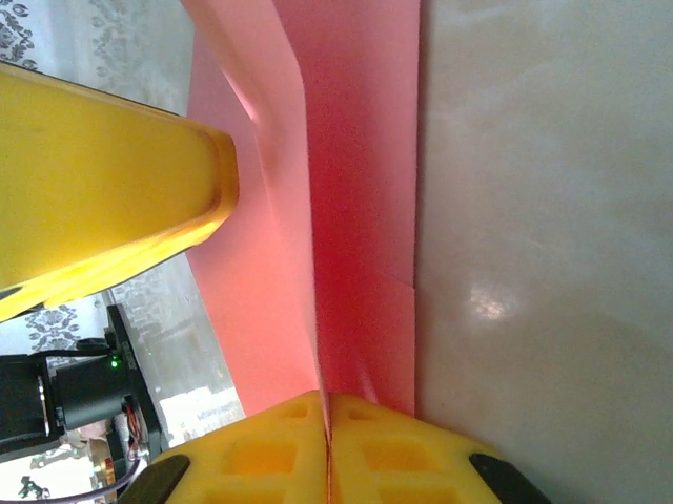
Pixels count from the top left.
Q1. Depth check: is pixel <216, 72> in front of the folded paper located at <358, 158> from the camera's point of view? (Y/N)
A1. N

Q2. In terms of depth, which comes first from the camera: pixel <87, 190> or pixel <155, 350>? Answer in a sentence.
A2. Between pixel <87, 190> and pixel <155, 350>, the one more in the foreground is pixel <87, 190>.

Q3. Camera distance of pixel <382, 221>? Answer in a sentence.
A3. The distance between the lens and pixel <382, 221> is 7.7 cm.

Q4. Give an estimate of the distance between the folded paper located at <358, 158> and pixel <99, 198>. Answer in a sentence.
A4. The straight-line distance between the folded paper located at <358, 158> and pixel <99, 198> is 4.5 cm.

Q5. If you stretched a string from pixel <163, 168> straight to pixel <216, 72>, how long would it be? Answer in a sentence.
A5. A string stretched from pixel <163, 168> to pixel <216, 72> would measure 7.9 cm.

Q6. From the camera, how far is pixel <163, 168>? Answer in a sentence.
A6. The camera sees pixel <163, 168> at a depth of 6.9 cm.

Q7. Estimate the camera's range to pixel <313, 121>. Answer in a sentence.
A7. From the viewpoint of this photo, pixel <313, 121> is 8.5 cm away.

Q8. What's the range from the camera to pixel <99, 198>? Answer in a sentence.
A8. Pixel <99, 198> sits 6.4 cm from the camera.

